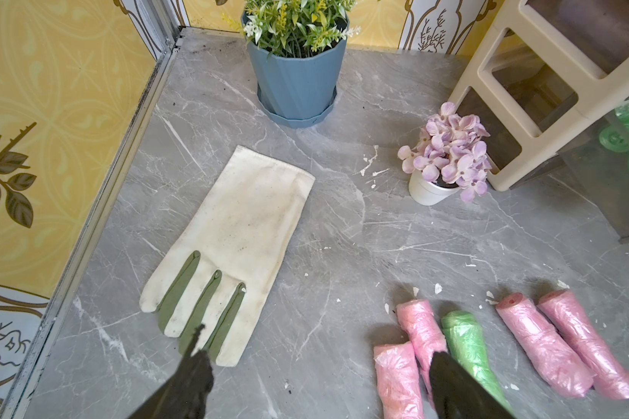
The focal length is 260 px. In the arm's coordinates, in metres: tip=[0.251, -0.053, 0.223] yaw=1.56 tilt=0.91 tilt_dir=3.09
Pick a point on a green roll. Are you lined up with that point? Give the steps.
Green roll: pixel (461, 328)
Going straight down, the gripper lands at: (307, 354)
Offset right in the picture: about 0.168 m
Offset up in the picture: about 0.024 m
Picture right, in the arm's axes = (cos(yaw), sin(yaw)) = (cos(1.56), sin(1.56)) = (0.011, 1.000)
Picture up, in the arm's axes = (-sin(yaw), cos(yaw)) = (-1.000, 0.011)
Move = offset right * picture right + offset up * picture up = 0.168 * (0.011, 1.000) + 0.024 * (-1.000, 0.011) = (-0.022, 0.168) m
Goal = tip + move = (0.251, -0.053) + (-0.022, 0.168) = (0.229, 0.115) m
Distance to move = sqrt((-0.022)^2 + 0.168^2) = 0.169 m
Lined up (within 0.02 m)? 0.169 >= 0.02, so no
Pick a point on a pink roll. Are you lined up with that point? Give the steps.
Pink roll: pixel (557, 363)
Going straight down, the gripper lands at: (307, 354)
Offset right in the picture: about 0.266 m
Offset up in the picture: about -0.009 m
Picture right, in the arm's axes = (cos(yaw), sin(yaw)) = (cos(1.56), sin(1.56)) = (0.011, 1.000)
Picture up, in the arm's axes = (-sin(yaw), cos(yaw)) = (-1.000, 0.011)
Move = offset right * picture right + offset up * picture up = 0.266 * (0.011, 1.000) + (-0.009) * (-1.000, 0.011) = (0.012, 0.266) m
Goal = tip + move = (0.251, -0.053) + (0.012, 0.266) = (0.263, 0.213) m
Distance to move = sqrt(0.012^2 + 0.266^2) = 0.266 m
Lined up (within 0.02 m)? 0.266 >= 0.02, so no
